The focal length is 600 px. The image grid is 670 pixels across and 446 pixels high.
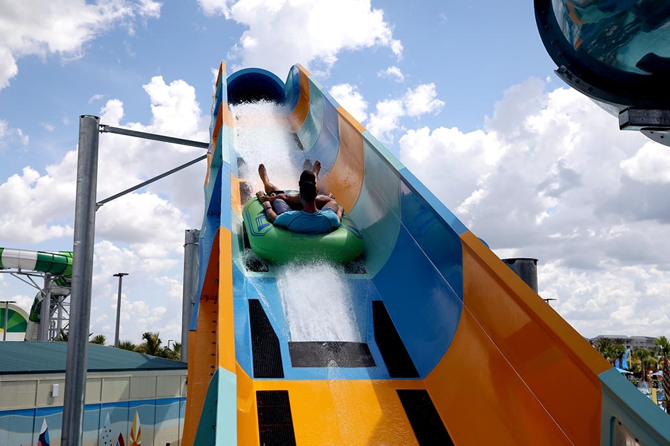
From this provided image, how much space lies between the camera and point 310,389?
4.30 metres

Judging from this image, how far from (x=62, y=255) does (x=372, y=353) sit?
20828 mm

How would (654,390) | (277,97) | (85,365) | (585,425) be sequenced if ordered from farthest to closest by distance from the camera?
(654,390), (277,97), (85,365), (585,425)

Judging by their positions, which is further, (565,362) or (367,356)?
(367,356)

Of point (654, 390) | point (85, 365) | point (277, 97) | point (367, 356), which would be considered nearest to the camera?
point (367, 356)

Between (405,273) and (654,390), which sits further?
(654,390)

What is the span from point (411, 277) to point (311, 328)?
1.01m

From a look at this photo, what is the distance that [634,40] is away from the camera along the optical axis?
3.41m

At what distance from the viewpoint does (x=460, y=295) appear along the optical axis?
4500 millimetres

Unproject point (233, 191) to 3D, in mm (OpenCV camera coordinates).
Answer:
(-1243, -387, 7328)

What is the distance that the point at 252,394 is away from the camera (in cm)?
413

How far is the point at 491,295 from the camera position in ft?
13.4

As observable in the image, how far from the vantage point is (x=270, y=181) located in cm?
844

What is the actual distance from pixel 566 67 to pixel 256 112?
27.3ft

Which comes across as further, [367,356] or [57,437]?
[57,437]

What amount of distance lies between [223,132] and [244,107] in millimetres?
4182

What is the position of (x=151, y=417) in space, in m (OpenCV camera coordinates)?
(-3.24, 3.43, 10.53)

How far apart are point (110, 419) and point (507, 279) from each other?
7811 mm

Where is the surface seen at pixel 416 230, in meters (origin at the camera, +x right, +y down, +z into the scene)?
(0.73, 0.06, 5.38)

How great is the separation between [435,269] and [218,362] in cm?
212

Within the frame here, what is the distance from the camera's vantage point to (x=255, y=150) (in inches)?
371

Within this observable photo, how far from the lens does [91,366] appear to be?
9.70m

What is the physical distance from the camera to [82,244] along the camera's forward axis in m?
6.04
